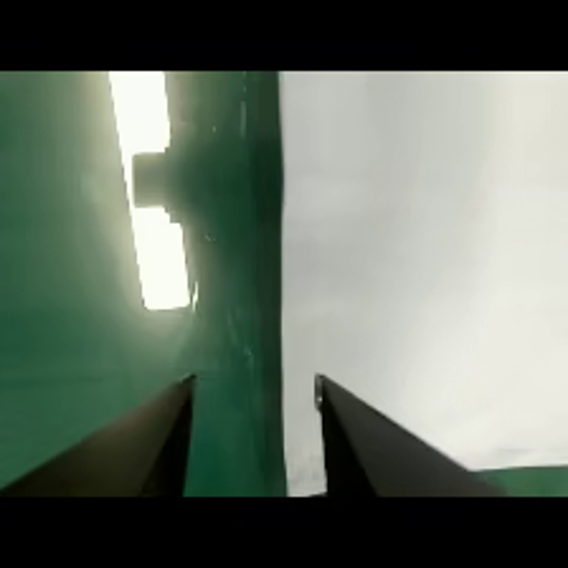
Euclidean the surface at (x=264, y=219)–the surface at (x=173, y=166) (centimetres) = 4
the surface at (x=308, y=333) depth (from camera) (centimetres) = 26
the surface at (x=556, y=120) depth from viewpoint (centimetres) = 23
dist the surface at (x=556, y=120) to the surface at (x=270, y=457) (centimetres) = 18
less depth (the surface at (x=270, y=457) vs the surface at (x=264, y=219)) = surface at (x=264, y=219)
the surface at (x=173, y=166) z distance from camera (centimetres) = 23
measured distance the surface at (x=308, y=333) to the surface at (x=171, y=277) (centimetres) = 6
